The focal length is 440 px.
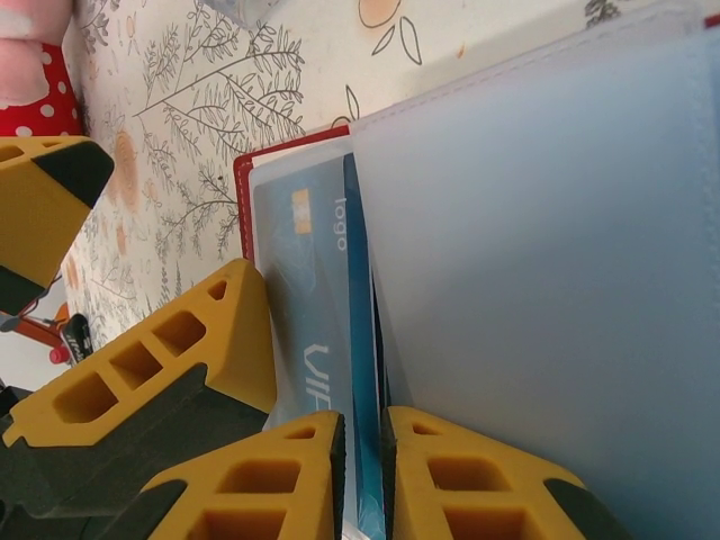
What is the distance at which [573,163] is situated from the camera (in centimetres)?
6.0

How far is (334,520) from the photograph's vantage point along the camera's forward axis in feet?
0.252

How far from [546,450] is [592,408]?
12mm

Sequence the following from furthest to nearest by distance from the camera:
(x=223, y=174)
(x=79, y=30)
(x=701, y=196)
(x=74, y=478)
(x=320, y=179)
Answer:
(x=79, y=30) > (x=223, y=174) > (x=320, y=179) > (x=74, y=478) > (x=701, y=196)

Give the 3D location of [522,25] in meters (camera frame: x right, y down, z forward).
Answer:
(0.026, -0.039, 0.070)

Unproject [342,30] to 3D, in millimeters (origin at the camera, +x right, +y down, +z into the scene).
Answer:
(-4, -54, 101)

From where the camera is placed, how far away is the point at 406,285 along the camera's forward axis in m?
0.087

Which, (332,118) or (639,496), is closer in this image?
(639,496)

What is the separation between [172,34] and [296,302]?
0.129 m

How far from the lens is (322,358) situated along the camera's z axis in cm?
10.9

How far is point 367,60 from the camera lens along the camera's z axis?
0.096m

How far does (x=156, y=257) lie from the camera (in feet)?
0.773

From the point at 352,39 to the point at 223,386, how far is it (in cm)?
8.3

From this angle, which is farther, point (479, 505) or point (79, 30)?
point (79, 30)

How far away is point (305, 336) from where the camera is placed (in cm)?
11.5

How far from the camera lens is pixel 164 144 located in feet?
0.653
